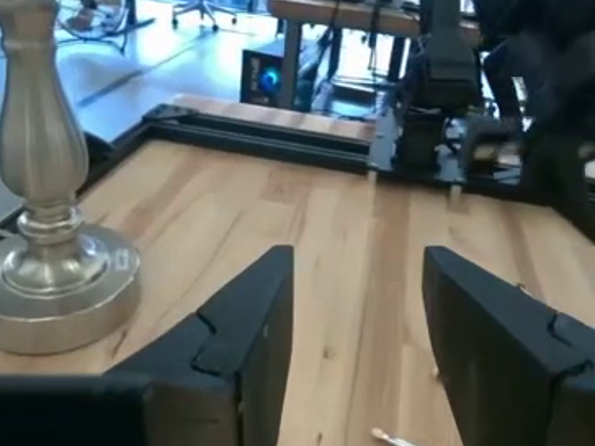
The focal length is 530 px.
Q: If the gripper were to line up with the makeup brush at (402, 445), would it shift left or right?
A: Should be right.
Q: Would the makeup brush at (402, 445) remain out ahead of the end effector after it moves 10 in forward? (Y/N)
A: N
